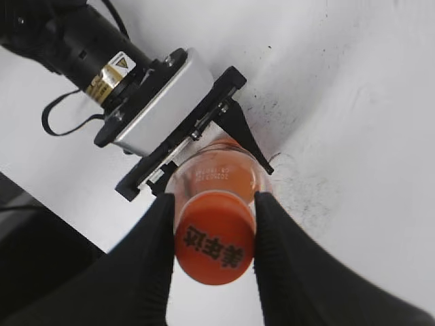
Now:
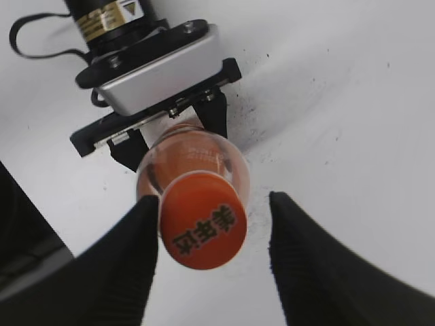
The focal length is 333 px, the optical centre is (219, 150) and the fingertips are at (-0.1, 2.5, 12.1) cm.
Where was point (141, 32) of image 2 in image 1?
[138, 80]
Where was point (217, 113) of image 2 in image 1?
[236, 122]
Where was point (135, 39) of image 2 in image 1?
[135, 87]
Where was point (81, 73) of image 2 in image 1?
[98, 134]
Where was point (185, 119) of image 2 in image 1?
[217, 135]
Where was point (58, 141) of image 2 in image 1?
[109, 196]
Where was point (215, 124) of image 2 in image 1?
[237, 133]
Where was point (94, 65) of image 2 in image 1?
[105, 124]
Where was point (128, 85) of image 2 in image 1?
[136, 131]
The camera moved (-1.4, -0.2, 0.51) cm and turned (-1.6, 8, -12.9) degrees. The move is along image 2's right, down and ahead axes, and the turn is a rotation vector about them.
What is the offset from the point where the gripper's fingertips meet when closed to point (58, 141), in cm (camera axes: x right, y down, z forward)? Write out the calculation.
Match in image 1: (109, 196)
Lens distortion: too large to triangulate
Depth ≈ 33.3 cm
Right of the camera = (x − centre x) × depth / focal length = (58 − 219) × 33.3 / 333 = -16.1 cm
Down from the camera = (y − centre y) × depth / focal length = (141 − 150) × 33.3 / 333 = -0.9 cm
From the fingertips = (right, down, depth) − fingertips = (-16.1, -0.9, 33.3) − (-0.1, 2.5, 12.1) = (-16.0, -3.4, 21.2) cm
Between the fingers? no
